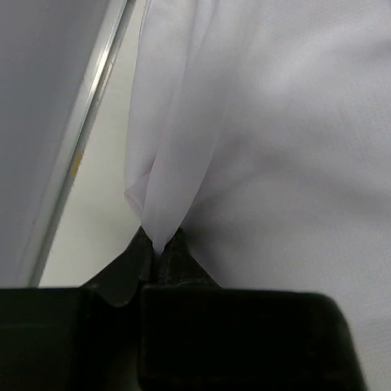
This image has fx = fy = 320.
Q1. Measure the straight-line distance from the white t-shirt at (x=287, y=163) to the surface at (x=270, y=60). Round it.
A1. 4 cm.

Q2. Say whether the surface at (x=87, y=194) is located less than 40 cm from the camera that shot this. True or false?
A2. True.

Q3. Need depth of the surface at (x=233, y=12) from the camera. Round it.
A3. 13 cm.

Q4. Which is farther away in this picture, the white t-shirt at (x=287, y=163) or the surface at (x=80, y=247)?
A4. The surface at (x=80, y=247).

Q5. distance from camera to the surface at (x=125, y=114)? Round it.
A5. 15 cm.

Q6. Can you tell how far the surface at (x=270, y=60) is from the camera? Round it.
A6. 13 cm.

